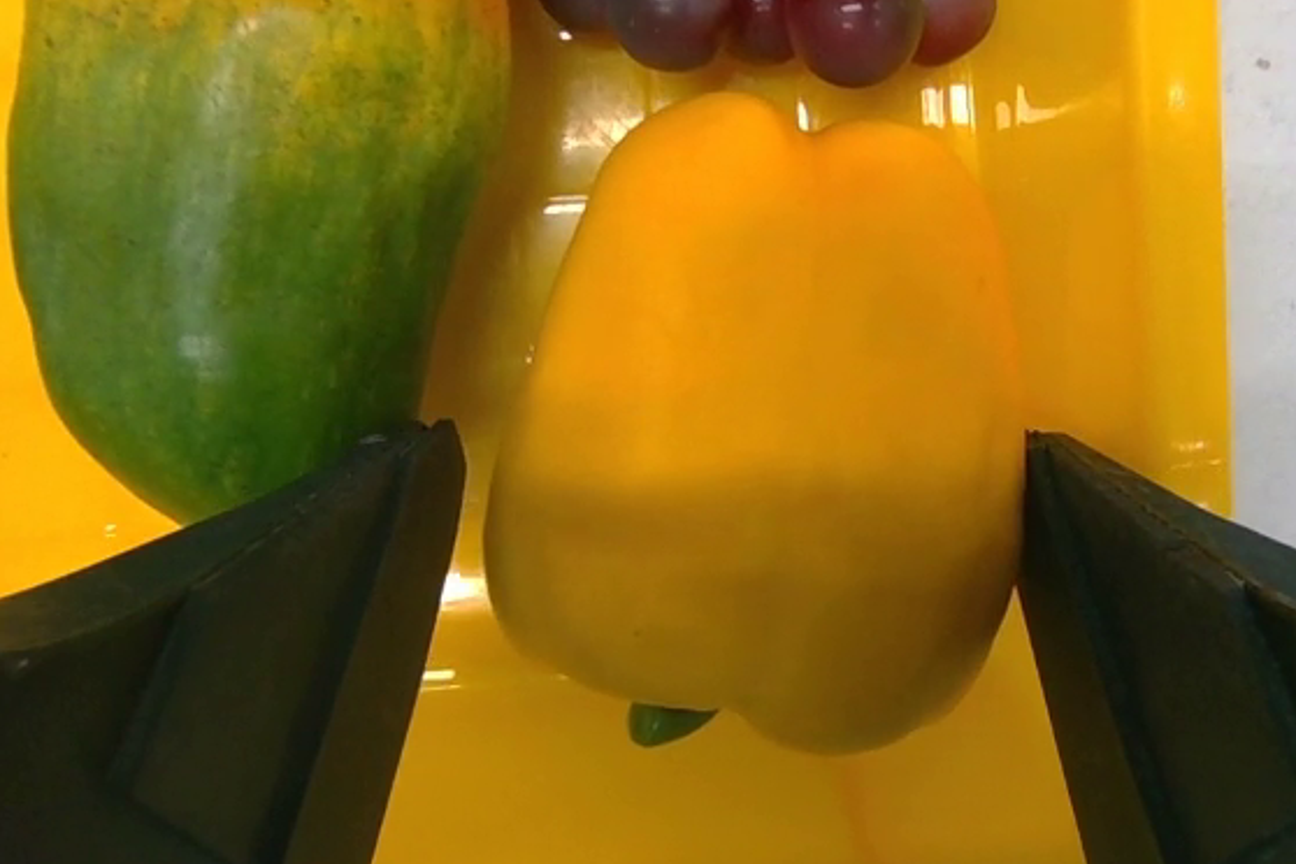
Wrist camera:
Q: Teleop here, how wide is the yellow pepper so I can set the jaws?
A: around 6.2 centimeters
Q: From where this photo was taken, how far away is the yellow pepper?
A: around 11.6 centimeters
